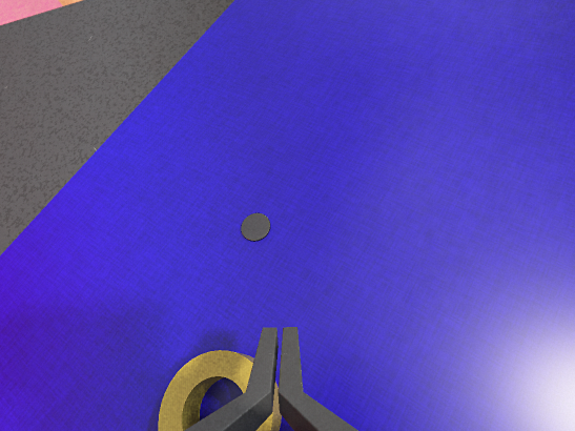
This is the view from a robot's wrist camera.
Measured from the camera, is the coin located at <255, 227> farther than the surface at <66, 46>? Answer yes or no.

no

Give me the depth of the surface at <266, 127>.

251 mm

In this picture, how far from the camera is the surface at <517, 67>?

228 mm

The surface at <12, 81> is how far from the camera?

345 mm

